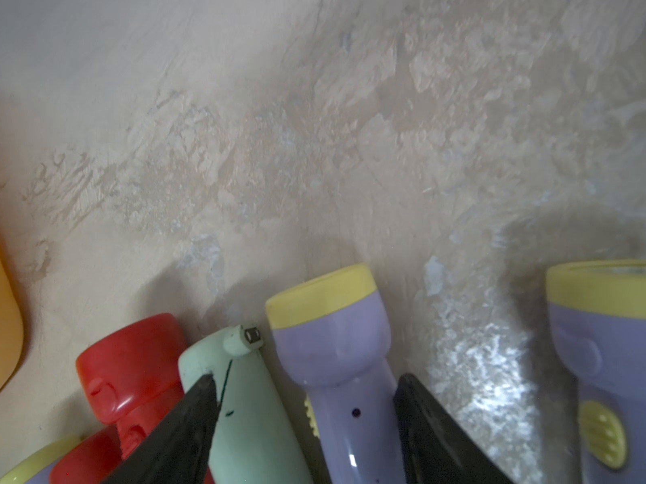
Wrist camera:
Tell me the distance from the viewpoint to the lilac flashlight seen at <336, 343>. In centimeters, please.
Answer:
About 9.4 centimeters
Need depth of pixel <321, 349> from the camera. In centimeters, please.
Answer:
About 9.5 centimeters
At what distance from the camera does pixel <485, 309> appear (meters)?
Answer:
About 0.120 meters
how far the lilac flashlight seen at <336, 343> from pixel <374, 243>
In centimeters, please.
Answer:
About 5.3 centimeters
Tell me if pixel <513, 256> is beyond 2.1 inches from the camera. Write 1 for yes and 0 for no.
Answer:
1
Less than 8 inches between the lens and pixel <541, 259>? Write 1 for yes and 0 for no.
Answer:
1
